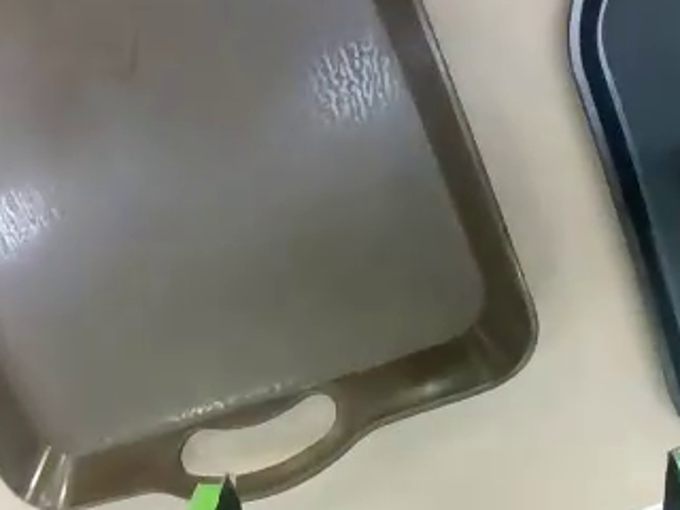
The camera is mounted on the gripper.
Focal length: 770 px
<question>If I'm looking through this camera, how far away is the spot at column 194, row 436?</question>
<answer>14.7 inches.</answer>
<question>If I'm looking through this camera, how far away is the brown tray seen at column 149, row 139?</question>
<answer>13.1 inches.</answer>
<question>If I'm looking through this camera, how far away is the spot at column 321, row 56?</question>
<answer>12.3 inches.</answer>
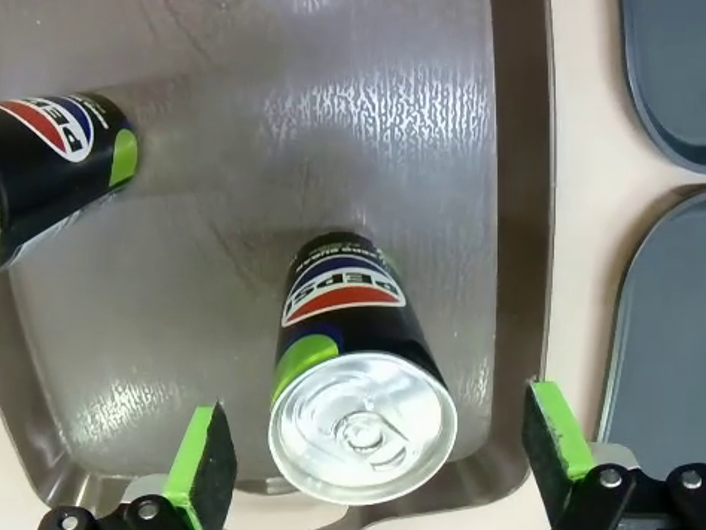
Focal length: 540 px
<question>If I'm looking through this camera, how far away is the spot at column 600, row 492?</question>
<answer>3.7 inches.</answer>
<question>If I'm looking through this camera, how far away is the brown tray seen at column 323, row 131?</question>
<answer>9.1 inches.</answer>
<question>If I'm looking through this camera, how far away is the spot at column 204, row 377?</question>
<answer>10.5 inches.</answer>
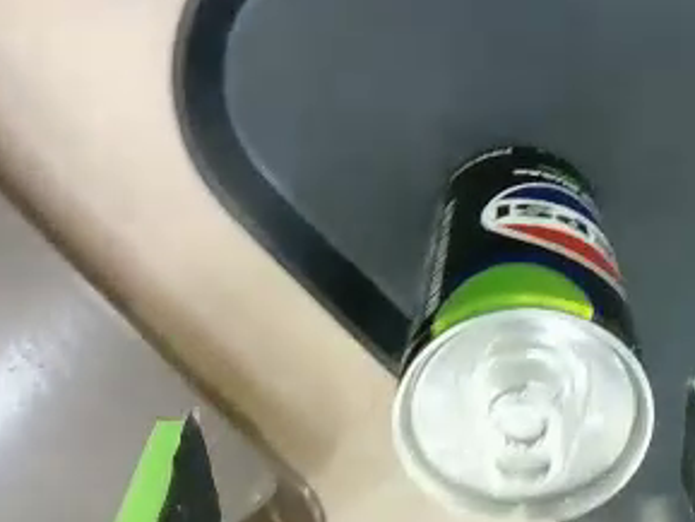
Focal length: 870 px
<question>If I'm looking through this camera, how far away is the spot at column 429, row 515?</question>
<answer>12.9 inches.</answer>
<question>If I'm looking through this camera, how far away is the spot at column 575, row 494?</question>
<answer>6.8 inches.</answer>
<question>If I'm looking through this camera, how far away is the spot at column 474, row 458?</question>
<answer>6.8 inches.</answer>
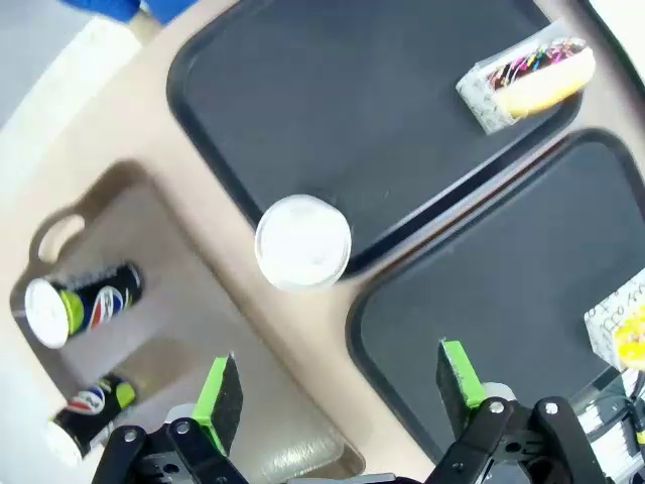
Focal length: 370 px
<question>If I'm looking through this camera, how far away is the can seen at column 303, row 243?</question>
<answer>7.5 inches.</answer>
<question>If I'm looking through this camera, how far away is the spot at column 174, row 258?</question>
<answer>12.7 inches.</answer>
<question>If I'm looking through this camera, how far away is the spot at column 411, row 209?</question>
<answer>11.8 inches.</answer>
